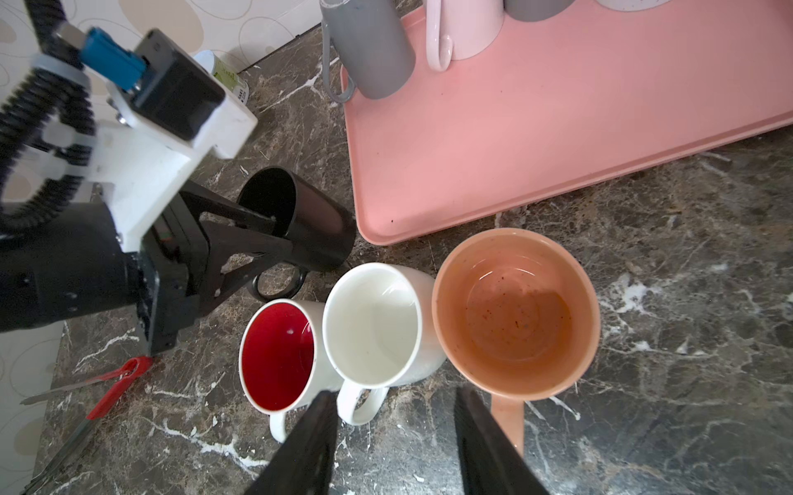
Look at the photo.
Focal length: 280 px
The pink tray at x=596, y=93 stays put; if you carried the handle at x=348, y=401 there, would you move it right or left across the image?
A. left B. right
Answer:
B. right
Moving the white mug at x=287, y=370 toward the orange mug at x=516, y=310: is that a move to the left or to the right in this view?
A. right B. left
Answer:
A. right
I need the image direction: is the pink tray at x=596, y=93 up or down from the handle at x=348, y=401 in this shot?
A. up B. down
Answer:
A. up
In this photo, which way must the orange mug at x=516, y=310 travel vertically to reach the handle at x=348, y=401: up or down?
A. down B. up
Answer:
A. down
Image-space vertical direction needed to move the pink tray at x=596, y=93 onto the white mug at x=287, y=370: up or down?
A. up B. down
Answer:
B. down
